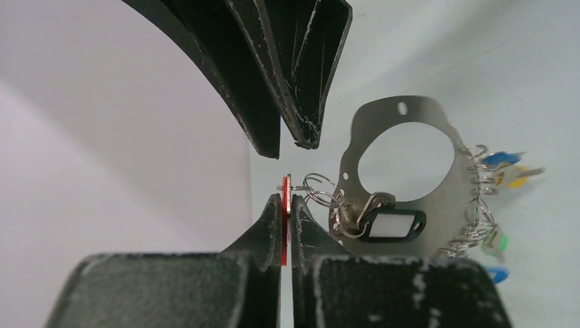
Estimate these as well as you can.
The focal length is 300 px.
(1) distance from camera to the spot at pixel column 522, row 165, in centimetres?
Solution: 30.1 cm
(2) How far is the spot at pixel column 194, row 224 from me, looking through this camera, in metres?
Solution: 0.690 m
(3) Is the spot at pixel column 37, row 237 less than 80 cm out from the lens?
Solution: Yes
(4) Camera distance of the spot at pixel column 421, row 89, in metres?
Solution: 0.402 m
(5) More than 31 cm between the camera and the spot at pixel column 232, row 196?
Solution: Yes
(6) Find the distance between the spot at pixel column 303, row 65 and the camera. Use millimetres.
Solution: 148 mm
